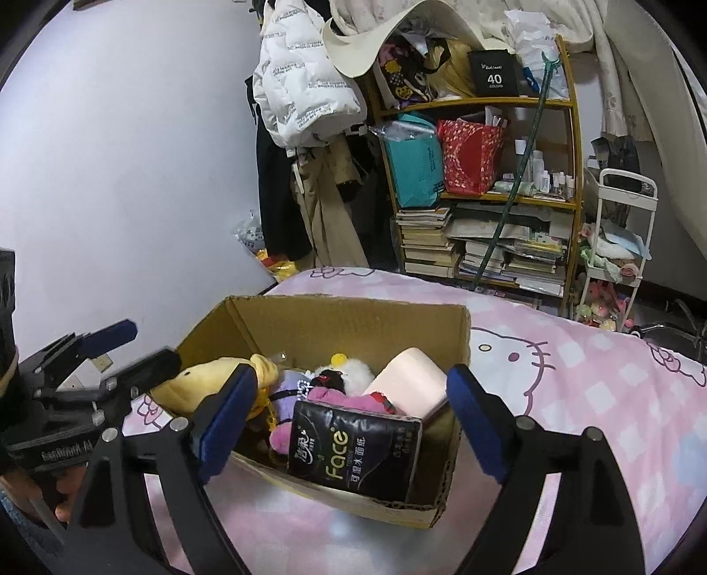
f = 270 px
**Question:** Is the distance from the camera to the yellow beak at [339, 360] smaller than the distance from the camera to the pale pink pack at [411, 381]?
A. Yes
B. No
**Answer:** B. No

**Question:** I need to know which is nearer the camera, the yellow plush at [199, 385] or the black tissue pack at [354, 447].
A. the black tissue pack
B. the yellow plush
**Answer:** A. the black tissue pack

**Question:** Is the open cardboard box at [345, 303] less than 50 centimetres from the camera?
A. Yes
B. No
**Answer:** A. Yes

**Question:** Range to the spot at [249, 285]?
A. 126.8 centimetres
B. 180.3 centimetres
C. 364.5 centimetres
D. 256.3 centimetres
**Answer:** A. 126.8 centimetres

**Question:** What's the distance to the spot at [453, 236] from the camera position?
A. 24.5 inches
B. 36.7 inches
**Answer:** B. 36.7 inches

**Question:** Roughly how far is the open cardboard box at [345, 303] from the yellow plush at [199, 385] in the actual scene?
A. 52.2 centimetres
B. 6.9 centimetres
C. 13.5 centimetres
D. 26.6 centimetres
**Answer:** C. 13.5 centimetres

